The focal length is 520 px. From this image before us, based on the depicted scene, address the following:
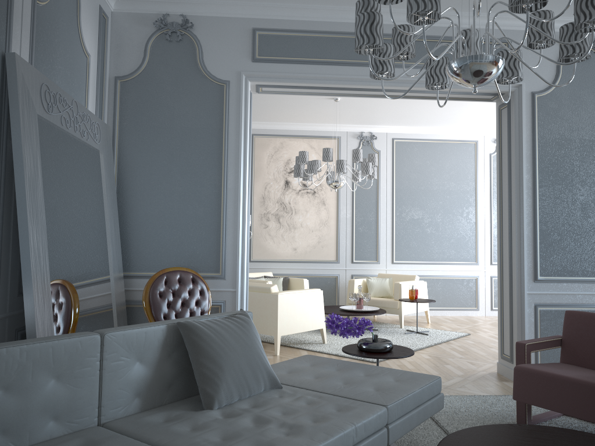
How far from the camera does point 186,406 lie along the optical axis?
6.42 feet

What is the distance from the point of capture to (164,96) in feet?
12.2

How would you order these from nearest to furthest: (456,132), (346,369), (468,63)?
(468,63) → (346,369) → (456,132)

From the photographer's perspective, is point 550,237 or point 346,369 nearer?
point 346,369

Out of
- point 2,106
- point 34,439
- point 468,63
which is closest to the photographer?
point 34,439

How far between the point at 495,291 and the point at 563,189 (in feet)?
13.0

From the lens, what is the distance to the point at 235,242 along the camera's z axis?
3699mm

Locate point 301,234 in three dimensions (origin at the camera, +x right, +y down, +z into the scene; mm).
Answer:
(63, 291, 7389)

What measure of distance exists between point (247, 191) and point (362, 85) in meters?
1.17

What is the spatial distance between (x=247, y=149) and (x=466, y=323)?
441 centimetres

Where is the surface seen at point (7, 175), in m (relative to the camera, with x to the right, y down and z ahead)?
(-1.27, -0.17, 2.25)

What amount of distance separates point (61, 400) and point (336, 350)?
342cm

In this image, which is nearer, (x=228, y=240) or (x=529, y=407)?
(x=529, y=407)

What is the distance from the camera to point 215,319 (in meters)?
2.22

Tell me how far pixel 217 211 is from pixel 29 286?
169cm

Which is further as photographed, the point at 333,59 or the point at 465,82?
the point at 333,59

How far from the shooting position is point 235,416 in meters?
1.86

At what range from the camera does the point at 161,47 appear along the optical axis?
147 inches

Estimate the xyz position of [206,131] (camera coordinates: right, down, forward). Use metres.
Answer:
(-0.66, -0.60, 3.73)

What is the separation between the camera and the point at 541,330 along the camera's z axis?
12.5 feet

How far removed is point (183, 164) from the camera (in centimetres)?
371

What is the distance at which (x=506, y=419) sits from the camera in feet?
9.67

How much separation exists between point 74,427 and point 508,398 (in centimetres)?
275
